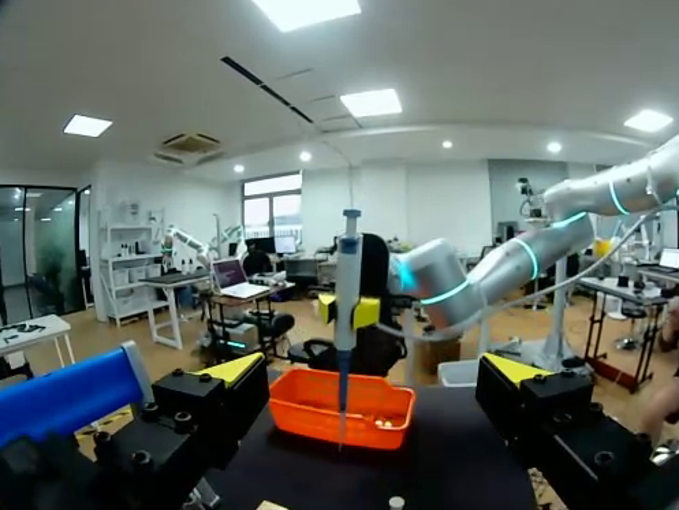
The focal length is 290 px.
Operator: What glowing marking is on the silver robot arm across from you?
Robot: Bright cyan light rings
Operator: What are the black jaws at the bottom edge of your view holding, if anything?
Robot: They are open and not holding anything.
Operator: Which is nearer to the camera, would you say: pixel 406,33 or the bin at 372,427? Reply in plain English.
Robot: Closer: the bin at 372,427
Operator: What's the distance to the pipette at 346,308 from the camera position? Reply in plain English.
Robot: I'd say 29 cm.
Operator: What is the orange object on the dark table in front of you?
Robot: It is a shallow plastic basket or bin.
